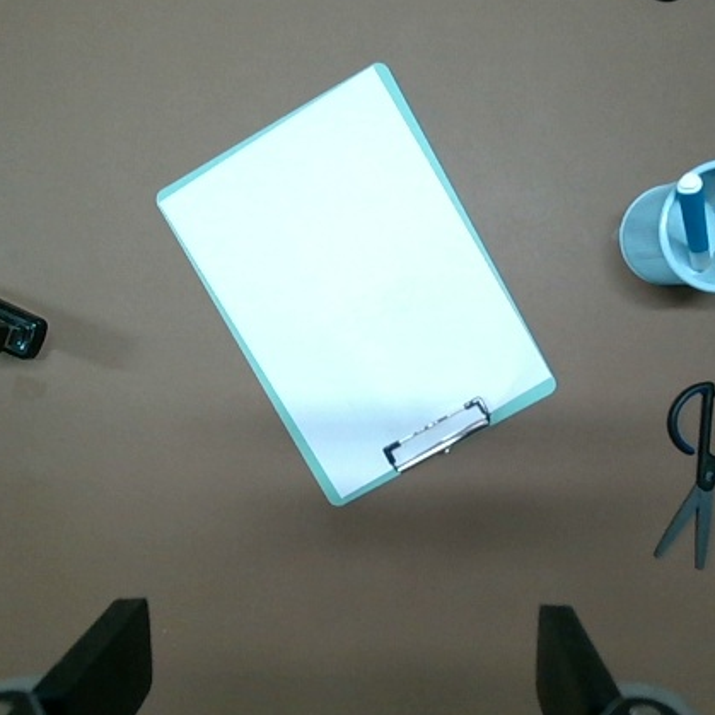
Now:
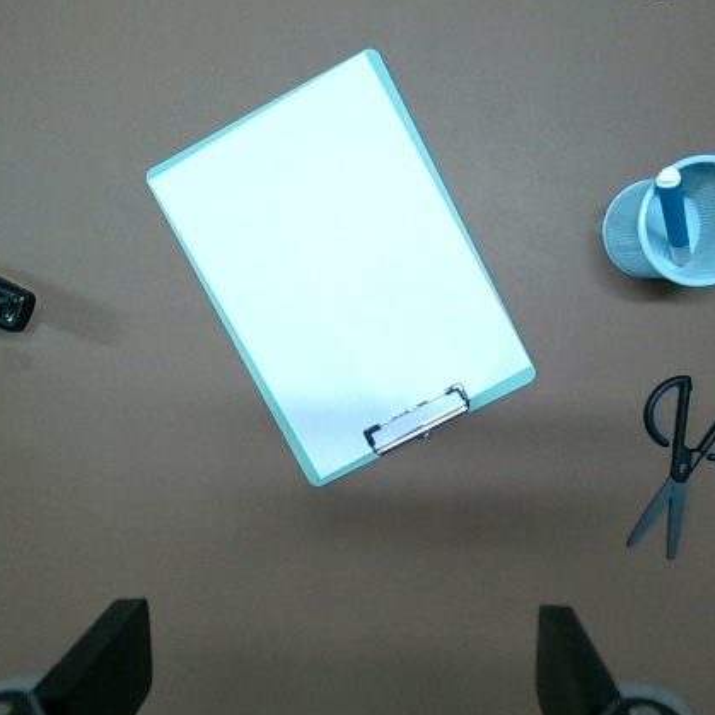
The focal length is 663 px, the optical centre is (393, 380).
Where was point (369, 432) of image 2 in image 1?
[389, 449]
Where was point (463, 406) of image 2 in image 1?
[483, 420]
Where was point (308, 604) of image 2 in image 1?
[331, 626]
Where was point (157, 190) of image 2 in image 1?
[168, 211]
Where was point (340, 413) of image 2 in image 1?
[358, 430]
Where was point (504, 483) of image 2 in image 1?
[527, 497]
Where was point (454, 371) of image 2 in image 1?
[474, 384]
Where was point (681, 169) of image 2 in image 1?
[701, 174]
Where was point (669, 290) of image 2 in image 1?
[689, 296]
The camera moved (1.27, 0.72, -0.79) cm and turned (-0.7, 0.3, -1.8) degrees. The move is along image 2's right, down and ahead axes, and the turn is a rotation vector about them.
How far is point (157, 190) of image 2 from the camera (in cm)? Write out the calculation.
Match in image 1: (168, 211)
Lens distortion: small
Corrected for the turn = (168, 211) rotated by (0.7, -0.3, 1.8) degrees = (169, 195)
Parallax in x = 169 - 157 = 12 px
Pixels from centre = 169 - 393 = -224 px
Depth = (focal length × move right - pixels from centre × move ahead) / parallax = (663 × 1.27 - (-224) × (-0.79)) / 12 = (842.01 - 176.96) / 12 = 665.05 / 12 = 55.4 cm
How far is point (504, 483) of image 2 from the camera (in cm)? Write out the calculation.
Match in image 1: (527, 497)
Lens distortion: small
Corrected for the turn = (527, 497) rotated by (0.7, -0.3, 1.8) degrees = (520, 493)
Parallax in x = 520 - 504 = 16 px
Pixels from centre = 520 - 393 = 127 px
Depth = (focal length × move right - pixels from centre × move ahead) / parallax = (663 × 1.27 - 127 × (-0.79)) / 16 = (842.01 - (-100.33)) / 16 = 942.34 / 16 = 58.9 cm
